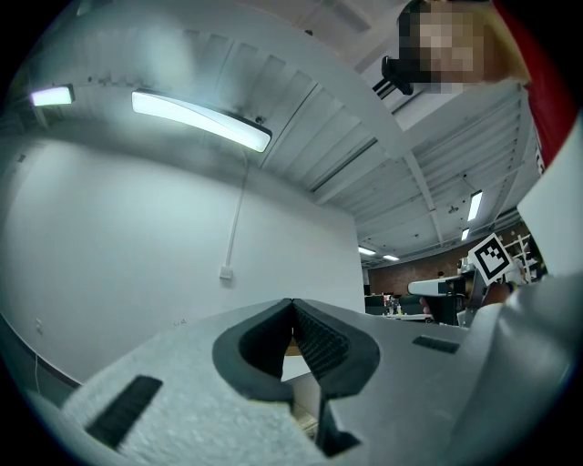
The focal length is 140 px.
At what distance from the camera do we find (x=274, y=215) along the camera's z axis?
1490mm

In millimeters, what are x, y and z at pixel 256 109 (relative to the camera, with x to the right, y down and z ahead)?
(-316, -1113, 975)

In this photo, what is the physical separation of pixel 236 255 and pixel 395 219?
3.238m

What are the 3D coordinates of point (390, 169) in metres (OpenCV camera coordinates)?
(1.339, -0.851, 1.529)

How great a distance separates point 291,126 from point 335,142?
1.633 ft

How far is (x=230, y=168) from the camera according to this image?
137.3 centimetres

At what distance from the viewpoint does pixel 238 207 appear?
1.282 metres

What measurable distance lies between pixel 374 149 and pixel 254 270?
179.0cm

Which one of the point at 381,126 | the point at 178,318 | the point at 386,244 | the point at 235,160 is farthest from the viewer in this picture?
the point at 386,244

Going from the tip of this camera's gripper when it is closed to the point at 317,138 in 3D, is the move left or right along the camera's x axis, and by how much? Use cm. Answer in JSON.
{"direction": "right", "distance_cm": 26.3}

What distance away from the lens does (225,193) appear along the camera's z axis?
124.9 cm

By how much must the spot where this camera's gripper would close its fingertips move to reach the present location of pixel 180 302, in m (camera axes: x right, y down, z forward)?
(-0.803, 0.453, 0.655)

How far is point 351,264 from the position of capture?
1.972 m

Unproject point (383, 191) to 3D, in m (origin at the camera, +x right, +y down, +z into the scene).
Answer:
(1.495, -0.662, 1.926)

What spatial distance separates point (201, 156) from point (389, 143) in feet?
6.193

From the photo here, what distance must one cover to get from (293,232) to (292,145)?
0.974 meters

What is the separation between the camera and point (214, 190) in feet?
3.920

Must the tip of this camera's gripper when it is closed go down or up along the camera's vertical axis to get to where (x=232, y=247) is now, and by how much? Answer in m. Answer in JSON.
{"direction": "down", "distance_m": 0.074}

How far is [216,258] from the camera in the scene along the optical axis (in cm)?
102.4

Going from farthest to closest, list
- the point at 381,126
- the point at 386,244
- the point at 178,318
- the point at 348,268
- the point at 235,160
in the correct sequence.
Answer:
1. the point at 386,244
2. the point at 348,268
3. the point at 235,160
4. the point at 381,126
5. the point at 178,318

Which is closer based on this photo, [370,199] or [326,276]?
[326,276]

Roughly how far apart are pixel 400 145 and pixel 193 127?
2.075 m

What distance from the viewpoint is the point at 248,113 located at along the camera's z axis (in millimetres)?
1001

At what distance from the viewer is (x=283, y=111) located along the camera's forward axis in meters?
1.004

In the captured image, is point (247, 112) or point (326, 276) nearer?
point (247, 112)

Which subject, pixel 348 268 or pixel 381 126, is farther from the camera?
pixel 348 268

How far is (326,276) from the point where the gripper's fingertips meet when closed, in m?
1.633
